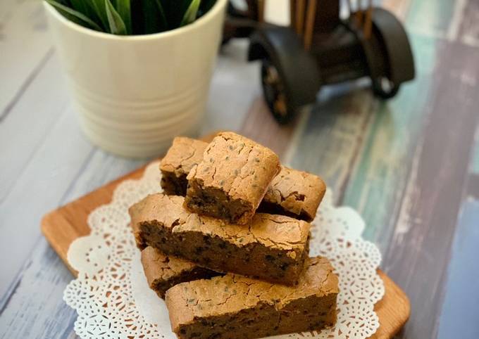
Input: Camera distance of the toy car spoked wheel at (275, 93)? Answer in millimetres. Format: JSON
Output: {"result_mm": 655}
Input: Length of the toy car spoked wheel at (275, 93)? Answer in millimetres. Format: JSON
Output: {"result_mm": 48}
